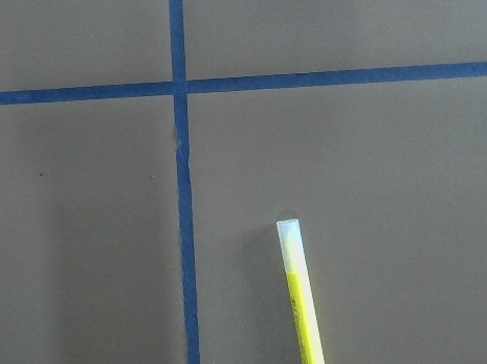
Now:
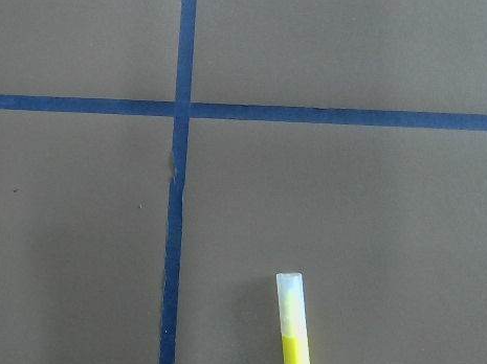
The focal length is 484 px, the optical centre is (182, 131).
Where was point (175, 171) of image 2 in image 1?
[179, 142]
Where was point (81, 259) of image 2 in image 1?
[106, 227]
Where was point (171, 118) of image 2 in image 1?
[171, 96]
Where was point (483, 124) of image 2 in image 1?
[447, 73]
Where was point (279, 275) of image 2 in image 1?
[278, 222]
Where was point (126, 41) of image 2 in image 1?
[122, 30]
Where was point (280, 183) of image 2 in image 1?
[272, 143]
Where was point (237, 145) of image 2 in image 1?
[231, 114]
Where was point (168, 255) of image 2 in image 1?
[181, 216]
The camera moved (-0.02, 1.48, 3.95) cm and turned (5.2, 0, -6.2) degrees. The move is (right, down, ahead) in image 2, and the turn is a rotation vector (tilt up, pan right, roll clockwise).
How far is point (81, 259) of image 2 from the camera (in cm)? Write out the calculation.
In image 1: (106, 227)
Lens distortion: small
Without the rotation = (106, 227) rotated by (-5.2, 0, 6.2) degrees = (92, 264)
Disparity in x = 92 − 81 = 11 px
Pixels from centre = 92 − 182 = -90 px
Depth = (focal length × move right − pixels from centre × move ahead) / disparity = (484 × (-0.02) − (-90) × 3.95) / 11 = (-9.68 − (-355.5)) / 11 = 345.82 / 11 = 31.4 cm
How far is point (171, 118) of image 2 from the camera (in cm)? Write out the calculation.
In image 1: (171, 96)
Lens distortion: small
Without the rotation = (171, 96) rotated by (-5.2, 0, 6.2) degrees = (172, 139)
Disparity in y = 139 − 118 = 21 px
Pixels from centre = 139 − 131 = 8 px
Depth = (focal length × move down − pixels from centre × move ahead) / disparity = (484 × 1.48 − 8 × 3.95) / 21 = (716.32 − 31.6) / 21 = 684.72 / 21 = 32.6 cm
